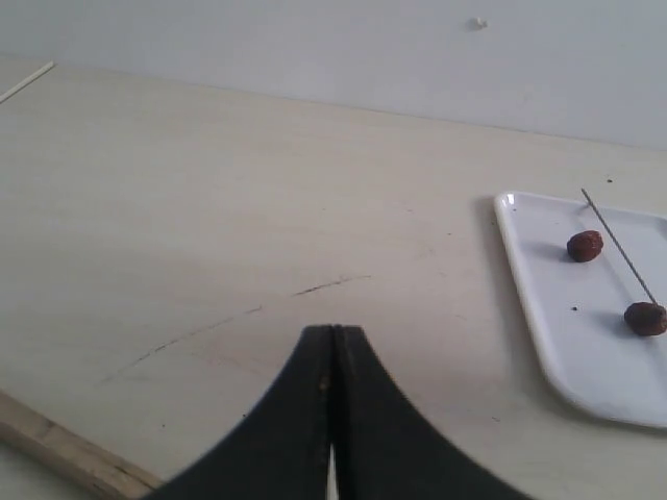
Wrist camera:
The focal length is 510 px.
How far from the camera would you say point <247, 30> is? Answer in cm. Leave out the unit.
63.3
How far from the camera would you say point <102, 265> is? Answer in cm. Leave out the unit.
38.2
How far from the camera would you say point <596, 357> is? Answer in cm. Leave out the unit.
36.7
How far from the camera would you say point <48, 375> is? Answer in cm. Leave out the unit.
30.2
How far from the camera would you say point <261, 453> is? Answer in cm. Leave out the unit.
6.8
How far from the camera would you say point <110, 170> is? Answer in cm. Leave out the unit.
48.7
